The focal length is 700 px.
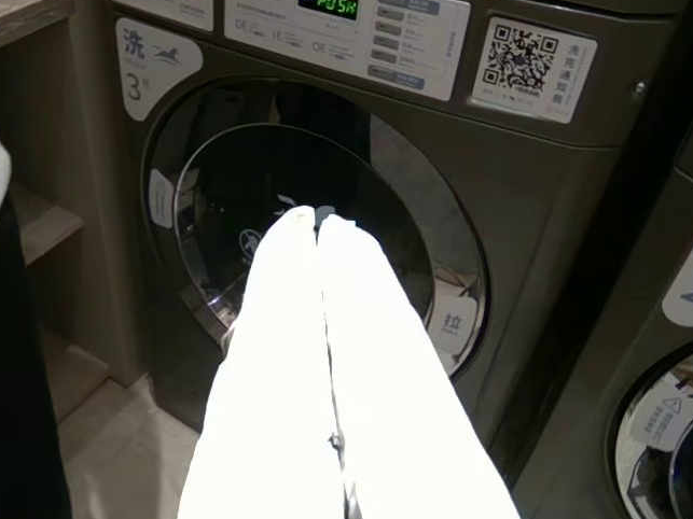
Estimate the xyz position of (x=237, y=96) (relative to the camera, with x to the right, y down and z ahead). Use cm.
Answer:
(-14.4, -21.3, 91.7)

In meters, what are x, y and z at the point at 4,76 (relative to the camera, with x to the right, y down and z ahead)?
(-0.584, -0.314, 1.147)

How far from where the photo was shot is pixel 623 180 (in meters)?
0.809

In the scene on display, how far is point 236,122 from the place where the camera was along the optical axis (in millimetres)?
949

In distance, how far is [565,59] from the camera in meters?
0.716

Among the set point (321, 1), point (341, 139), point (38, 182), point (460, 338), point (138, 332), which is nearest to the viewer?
point (321, 1)

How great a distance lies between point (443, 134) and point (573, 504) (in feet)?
1.920

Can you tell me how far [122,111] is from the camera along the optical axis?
1.079 metres

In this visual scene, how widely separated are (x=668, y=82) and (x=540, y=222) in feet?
0.621

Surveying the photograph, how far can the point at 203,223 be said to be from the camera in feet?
3.642

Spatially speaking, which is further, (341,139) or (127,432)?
(127,432)

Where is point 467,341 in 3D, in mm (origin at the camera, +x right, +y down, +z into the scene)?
(160, 113, 986)

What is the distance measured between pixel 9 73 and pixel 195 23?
460 mm

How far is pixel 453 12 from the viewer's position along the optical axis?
726 mm

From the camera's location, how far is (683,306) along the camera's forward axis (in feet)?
2.621

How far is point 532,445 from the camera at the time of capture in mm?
1083

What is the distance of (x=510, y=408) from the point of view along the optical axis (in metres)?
1.073

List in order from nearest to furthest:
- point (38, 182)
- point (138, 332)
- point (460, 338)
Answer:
1. point (460, 338)
2. point (38, 182)
3. point (138, 332)

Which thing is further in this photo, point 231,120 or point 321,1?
point 231,120

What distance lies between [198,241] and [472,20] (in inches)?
23.21

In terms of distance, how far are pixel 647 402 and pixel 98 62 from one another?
884 millimetres

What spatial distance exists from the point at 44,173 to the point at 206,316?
40.9 cm

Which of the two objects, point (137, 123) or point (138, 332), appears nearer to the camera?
point (137, 123)
